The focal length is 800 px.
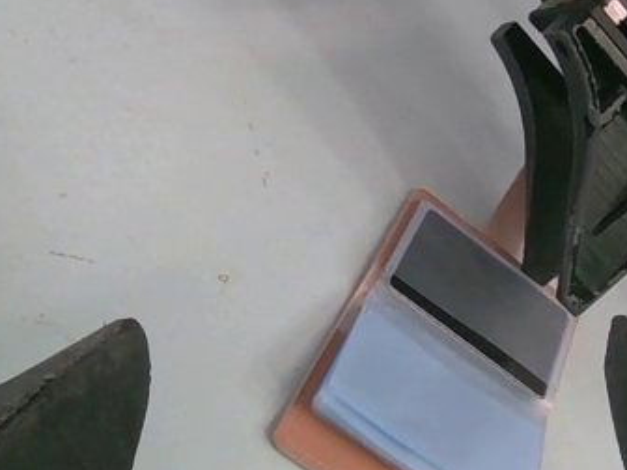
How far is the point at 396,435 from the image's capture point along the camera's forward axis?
0.296m

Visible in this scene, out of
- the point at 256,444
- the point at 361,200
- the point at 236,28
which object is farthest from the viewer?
the point at 236,28

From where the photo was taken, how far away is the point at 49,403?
108 millimetres

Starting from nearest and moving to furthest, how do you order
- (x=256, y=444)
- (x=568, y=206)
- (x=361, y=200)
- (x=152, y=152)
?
(x=256, y=444) < (x=568, y=206) < (x=152, y=152) < (x=361, y=200)

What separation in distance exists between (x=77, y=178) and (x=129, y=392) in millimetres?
196

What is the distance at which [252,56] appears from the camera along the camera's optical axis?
40.3cm

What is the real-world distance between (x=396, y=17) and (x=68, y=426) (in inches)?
16.05

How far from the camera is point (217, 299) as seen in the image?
12.44 inches

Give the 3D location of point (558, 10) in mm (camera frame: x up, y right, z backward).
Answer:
(92, 101, -320)

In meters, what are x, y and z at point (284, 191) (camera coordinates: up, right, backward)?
(0.020, -0.012, -0.363)

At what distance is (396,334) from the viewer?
0.329 metres

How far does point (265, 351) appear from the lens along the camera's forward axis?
0.312 metres

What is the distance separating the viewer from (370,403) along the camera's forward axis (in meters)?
0.301

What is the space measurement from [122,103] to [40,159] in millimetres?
49

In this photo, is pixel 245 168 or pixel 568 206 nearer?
pixel 568 206

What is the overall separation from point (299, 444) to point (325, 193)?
0.127 m

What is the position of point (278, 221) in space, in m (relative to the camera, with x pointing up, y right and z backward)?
(0.006, -0.014, -0.351)

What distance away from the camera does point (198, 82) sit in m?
0.377

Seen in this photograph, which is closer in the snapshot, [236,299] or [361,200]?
[236,299]

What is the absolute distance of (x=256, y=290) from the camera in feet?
1.070

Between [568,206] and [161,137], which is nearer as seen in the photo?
[568,206]

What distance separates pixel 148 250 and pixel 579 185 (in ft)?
0.560
